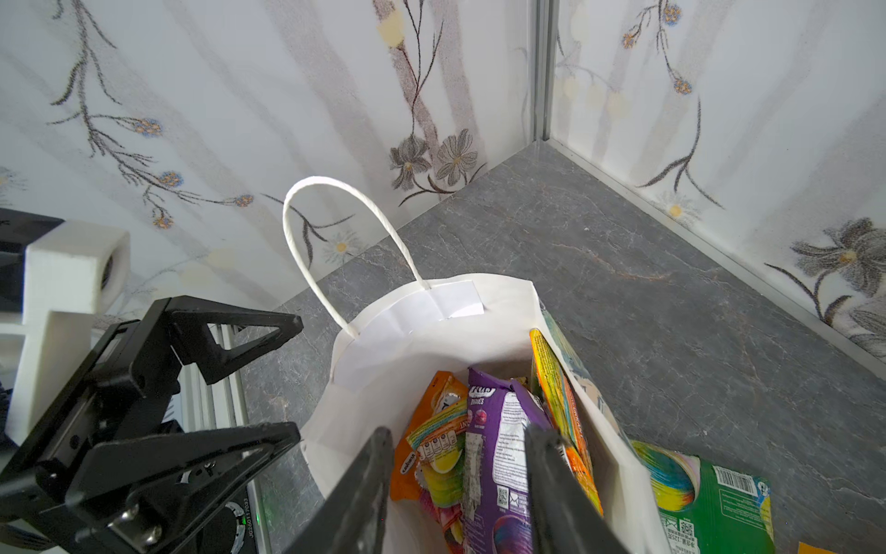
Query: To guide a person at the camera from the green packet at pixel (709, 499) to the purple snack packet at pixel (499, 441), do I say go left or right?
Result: left
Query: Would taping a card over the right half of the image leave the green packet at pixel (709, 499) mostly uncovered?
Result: no
